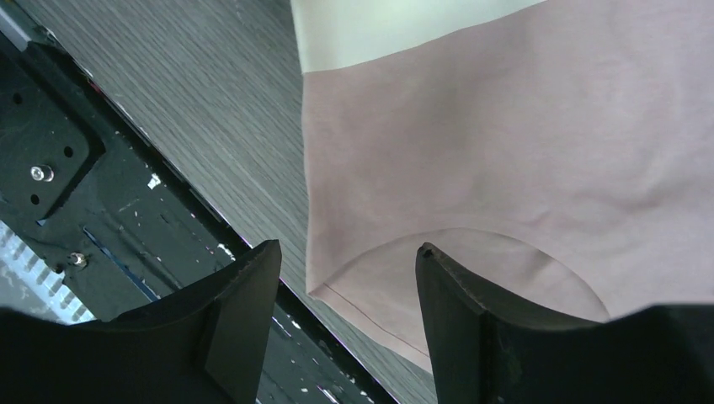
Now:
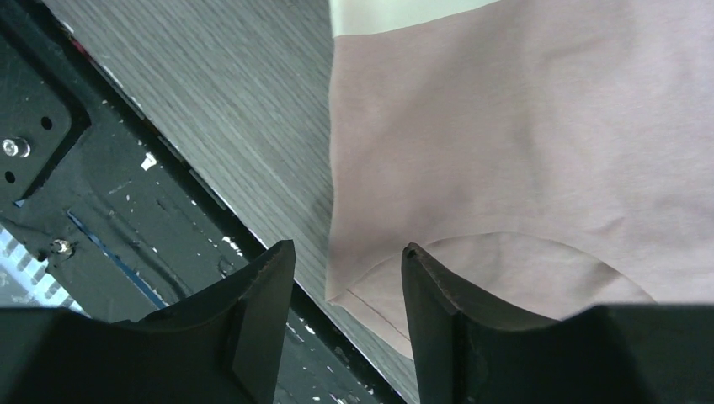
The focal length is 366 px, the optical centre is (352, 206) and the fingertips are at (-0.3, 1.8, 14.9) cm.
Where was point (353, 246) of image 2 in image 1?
[328, 245]
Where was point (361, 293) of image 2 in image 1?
[339, 288]
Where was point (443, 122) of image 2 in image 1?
[395, 138]
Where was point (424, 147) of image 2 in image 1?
[382, 159]
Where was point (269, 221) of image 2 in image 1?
[257, 228]
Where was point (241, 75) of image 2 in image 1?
[231, 106]
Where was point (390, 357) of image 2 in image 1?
[367, 346]
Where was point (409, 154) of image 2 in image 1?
[370, 165]
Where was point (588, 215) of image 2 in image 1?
[520, 209]
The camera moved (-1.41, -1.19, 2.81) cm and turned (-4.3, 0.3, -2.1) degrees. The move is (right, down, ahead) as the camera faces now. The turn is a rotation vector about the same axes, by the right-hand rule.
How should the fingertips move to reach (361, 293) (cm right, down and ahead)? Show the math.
In image 1: (339, 288)
Lens distortion: small
Without the rotation = (339, 288) rotated by (4.3, -0.3, 2.1) degrees = (335, 259)
Parallax in y = 259 − 293 = -34 px
Pixels from centre = 259 − 206 = 53 px
Depth = (focal length × move down − pixels from centre × move ahead) / parallax = (366 × (-1.19) − 53 × 2.81) / (-34) = (-435.54 − 148.93) / (-34) = -584.47 / (-34) = 17.2 cm
Right of the camera = (x − centre x) × depth / focal length = (361 − 352) × 17.2 / 366 = 0.4 cm
Down from the camera = (y − centre y) × depth / focal length = (293 − 206) × 17.2 / 366 = 4.1 cm
From the fingertips = (right, down, depth) − fingertips = (0.4, 4.1, 17.2) − (-0.3, 1.8, 14.9) = (0.7, 2.3, 2.3) cm
Between the fingers? no
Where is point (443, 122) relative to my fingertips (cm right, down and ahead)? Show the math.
In image 1: (395, 138)
Lens distortion: small
Without the rotation = (395, 138) rotated by (4.3, -0.3, 2.1) degrees = (397, 111)
Parallax in x = 397 − 443 = -46 px
Pixels from centre = 397 − 352 = 45 px
Depth = (focal length × move right − pixels from centre × move ahead) / parallax = (366 × (-1.41) − 45 × 2.81) / (-46) = (-516.06 − 126.45) / (-46) = -642.51 / (-46) = 14.0 cm
Right of the camera = (x − centre x) × depth / focal length = (443 − 352) × 14.0 / 366 = 3.5 cm
Down from the camera = (y − centre y) × depth / focal length = (122 − 206) × 14.0 / 366 = -3.2 cm
From the fingertips = (right, down, depth) − fingertips = (3.5, -3.2, 14.0) − (-0.3, 1.8, 14.9) = (3.8, -5.0, -0.9) cm
Between the fingers? no
